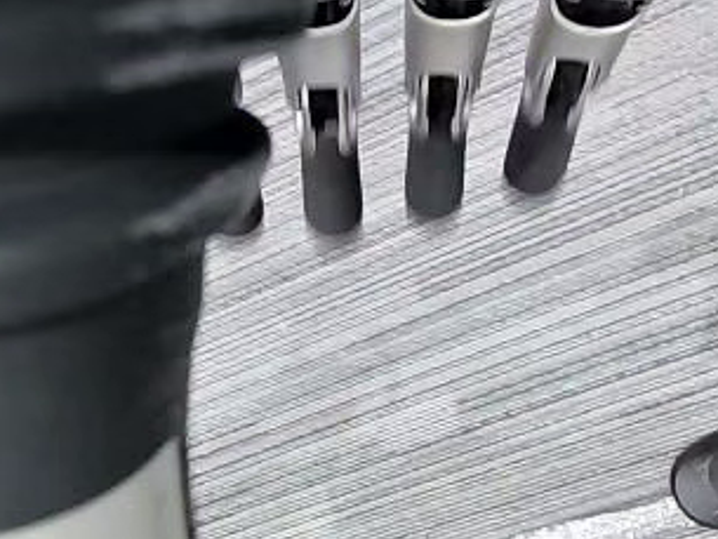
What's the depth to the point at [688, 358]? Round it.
53 centimeters.
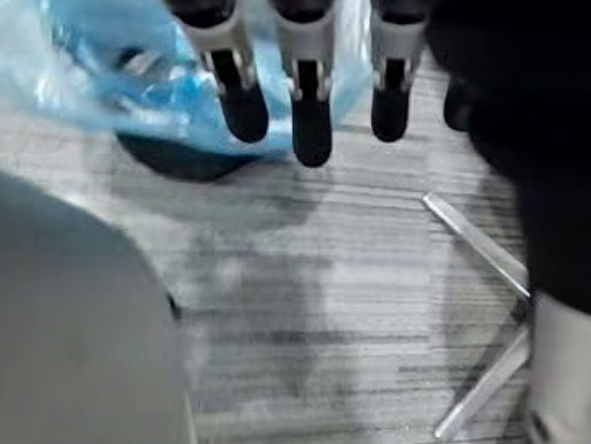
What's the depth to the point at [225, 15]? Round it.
13 centimeters.
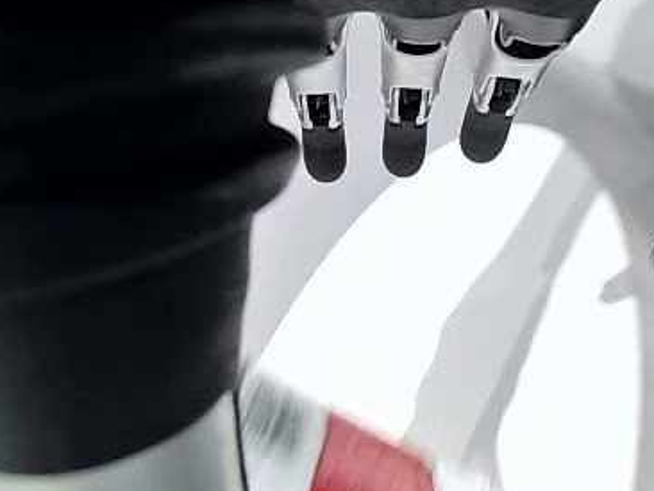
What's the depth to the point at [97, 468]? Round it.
6 centimeters.
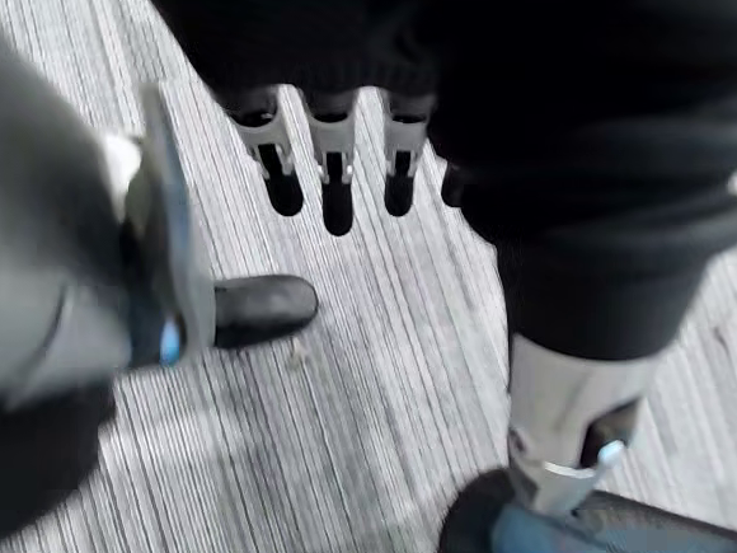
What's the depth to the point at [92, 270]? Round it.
10 centimeters.
